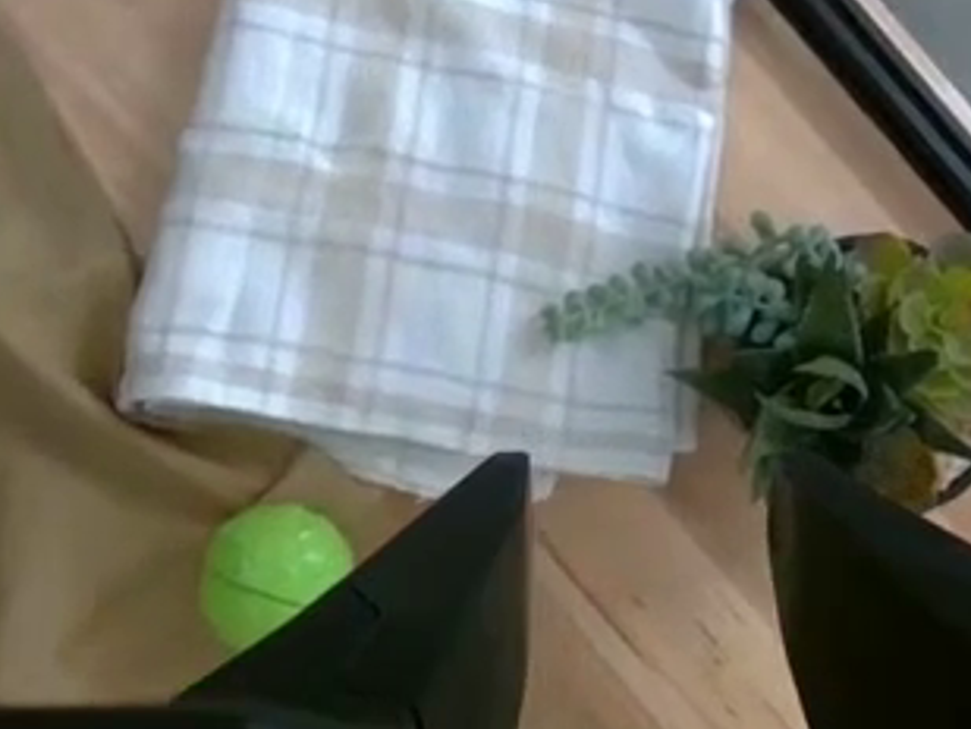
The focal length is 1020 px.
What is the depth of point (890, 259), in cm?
36.5
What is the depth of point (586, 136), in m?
0.397
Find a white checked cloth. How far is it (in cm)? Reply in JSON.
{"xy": [454, 146], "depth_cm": 38.6}
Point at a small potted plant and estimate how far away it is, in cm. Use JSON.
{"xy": [856, 331], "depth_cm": 32.7}
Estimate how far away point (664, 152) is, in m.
0.404
